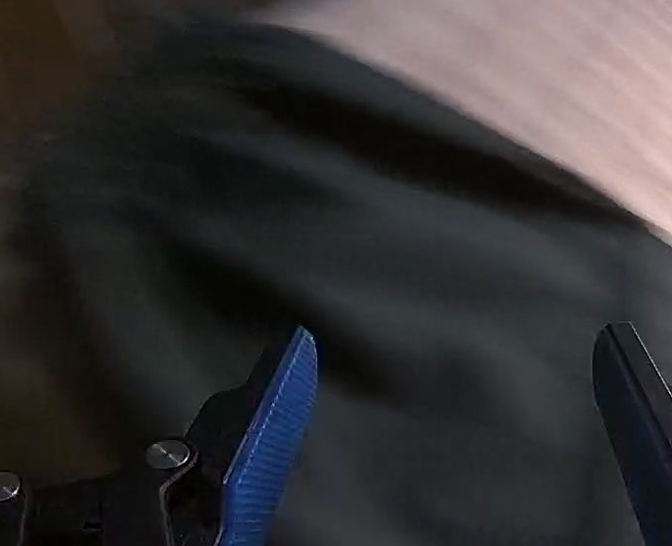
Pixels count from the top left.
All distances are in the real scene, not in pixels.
Question: Tell me the distance between the spot at pixel (541, 26) and the spot at pixel (474, 76). Use a full sentence.
Answer: The segment joining the spot at pixel (541, 26) and the spot at pixel (474, 76) has a length of 73 mm.

Question: Measure how far the spot at pixel (629, 27) and the spot at pixel (653, 506) are from each other. Use a full sentence.
Answer: The distance separating the spot at pixel (629, 27) and the spot at pixel (653, 506) is roughly 316 mm.

Question: Would you say the spot at pixel (118, 268) is behind the spot at pixel (629, 27), depth-wise, from the camera's view? True or false?
Answer: False.

Question: checking depth order, the spot at pixel (653, 506) or the spot at pixel (120, 224) nearer the camera? Use a full sentence.
Answer: Comparing the spot at pixel (653, 506) with the spot at pixel (120, 224), the nearer to the camera is the spot at pixel (653, 506).

Question: Not the pixel distance, the real one: how far is the spot at pixel (118, 268) from the spot at pixel (120, 224)? Use a full sentence.
Answer: The spot at pixel (118, 268) and the spot at pixel (120, 224) are 12 mm apart.

